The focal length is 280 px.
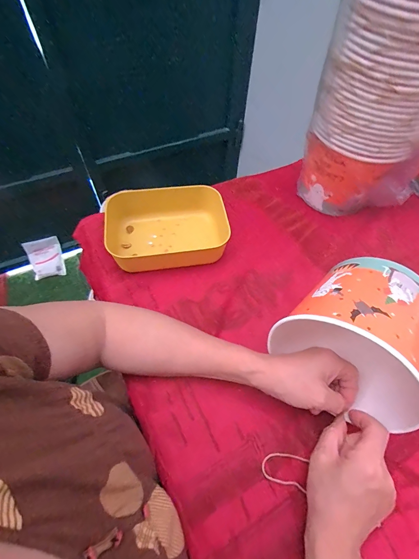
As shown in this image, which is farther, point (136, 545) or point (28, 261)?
point (28, 261)

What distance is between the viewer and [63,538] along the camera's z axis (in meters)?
0.19

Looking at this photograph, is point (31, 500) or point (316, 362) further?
point (316, 362)

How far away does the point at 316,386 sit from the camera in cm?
29.8

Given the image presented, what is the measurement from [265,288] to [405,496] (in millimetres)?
295

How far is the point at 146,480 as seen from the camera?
0.27 meters

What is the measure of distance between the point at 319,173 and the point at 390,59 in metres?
0.19

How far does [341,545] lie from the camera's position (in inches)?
9.88

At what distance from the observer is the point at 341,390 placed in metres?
0.34

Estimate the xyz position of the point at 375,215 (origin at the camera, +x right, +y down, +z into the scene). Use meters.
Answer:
(0.316, -0.122, 0.531)

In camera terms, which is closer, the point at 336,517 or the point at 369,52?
the point at 336,517

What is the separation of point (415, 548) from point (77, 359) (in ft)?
1.32

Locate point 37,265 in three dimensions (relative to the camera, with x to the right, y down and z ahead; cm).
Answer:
(-91.3, -7.3, 148.7)

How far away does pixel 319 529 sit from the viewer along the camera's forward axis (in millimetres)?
262

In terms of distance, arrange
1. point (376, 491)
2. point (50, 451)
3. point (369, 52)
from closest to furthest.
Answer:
point (50, 451)
point (376, 491)
point (369, 52)

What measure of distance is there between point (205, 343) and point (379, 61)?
1.293ft

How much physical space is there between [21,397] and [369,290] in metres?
0.33

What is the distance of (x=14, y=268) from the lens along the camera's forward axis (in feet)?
4.86

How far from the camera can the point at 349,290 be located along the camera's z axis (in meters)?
0.30

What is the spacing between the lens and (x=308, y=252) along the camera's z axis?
489 mm

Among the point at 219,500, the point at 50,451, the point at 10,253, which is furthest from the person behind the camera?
the point at 10,253

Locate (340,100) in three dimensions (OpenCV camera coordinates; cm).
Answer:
(18.1, -24.7, 38.8)

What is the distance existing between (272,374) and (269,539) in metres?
0.16
